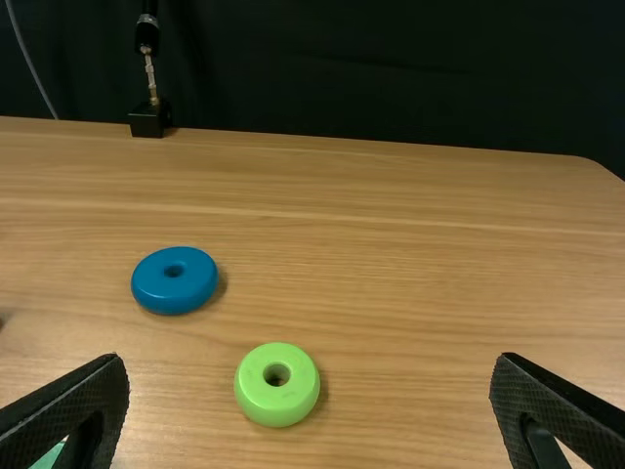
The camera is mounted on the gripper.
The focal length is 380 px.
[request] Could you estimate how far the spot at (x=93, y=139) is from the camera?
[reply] 54.7 cm
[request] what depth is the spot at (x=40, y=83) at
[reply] 67.6 cm
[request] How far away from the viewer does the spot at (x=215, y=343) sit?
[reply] 27.6 cm
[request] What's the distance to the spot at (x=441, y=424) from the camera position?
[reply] 23.7 cm
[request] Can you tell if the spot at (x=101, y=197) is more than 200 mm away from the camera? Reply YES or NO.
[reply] YES
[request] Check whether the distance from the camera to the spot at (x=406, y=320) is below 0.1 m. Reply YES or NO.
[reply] NO
